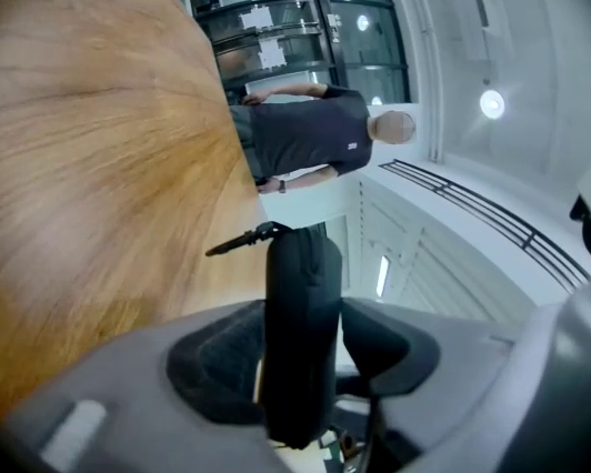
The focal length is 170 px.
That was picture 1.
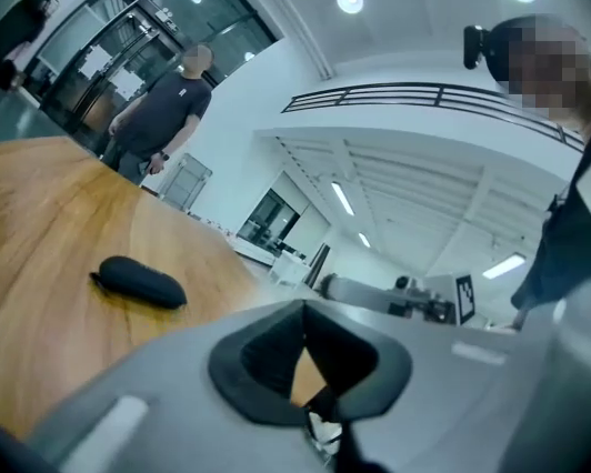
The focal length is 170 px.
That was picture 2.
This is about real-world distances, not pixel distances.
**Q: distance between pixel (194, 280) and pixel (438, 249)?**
About 11.9 feet

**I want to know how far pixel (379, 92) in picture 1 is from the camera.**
About 7.7 feet

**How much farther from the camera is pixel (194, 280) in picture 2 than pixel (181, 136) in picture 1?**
0.8 feet

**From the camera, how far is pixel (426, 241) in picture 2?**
About 8.7 feet

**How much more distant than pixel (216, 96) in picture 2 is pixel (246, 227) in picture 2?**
About 5.6 feet

